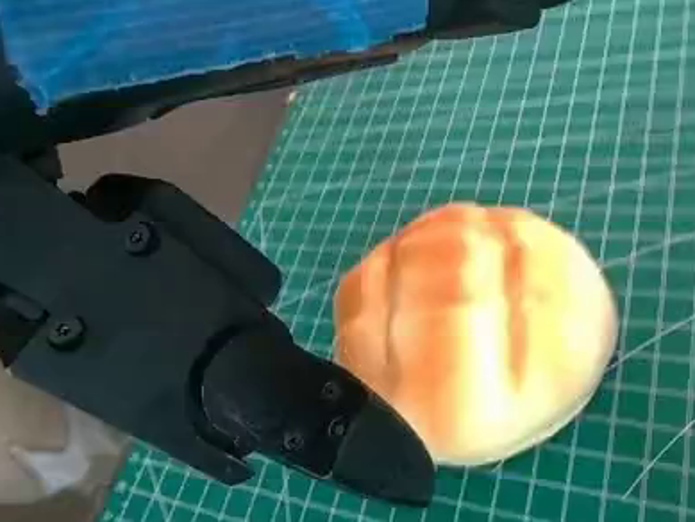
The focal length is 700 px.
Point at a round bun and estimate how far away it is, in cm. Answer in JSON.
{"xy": [474, 329], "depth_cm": 17.5}
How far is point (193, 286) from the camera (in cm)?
8.7
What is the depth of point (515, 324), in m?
0.177
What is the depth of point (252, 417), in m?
0.092
